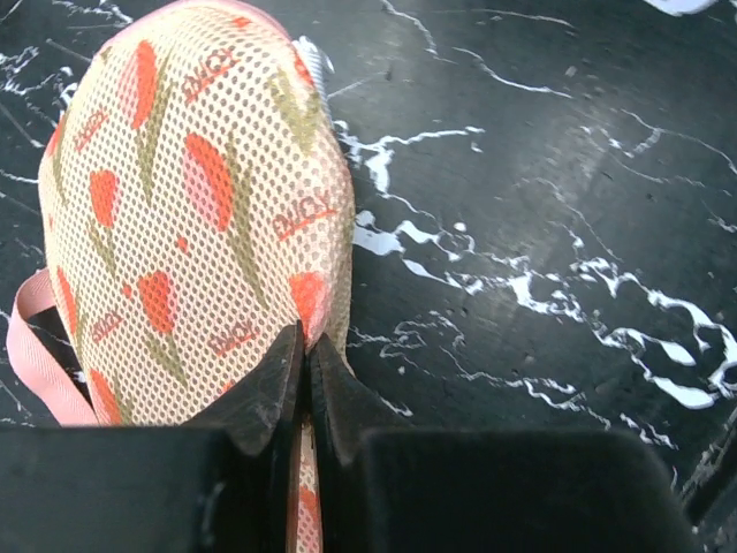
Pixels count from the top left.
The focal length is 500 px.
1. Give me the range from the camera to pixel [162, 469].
34 mm
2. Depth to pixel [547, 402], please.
238 mm
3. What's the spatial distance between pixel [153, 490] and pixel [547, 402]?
231 mm
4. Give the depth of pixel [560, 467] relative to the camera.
33 mm
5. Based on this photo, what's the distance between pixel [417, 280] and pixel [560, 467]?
201 mm
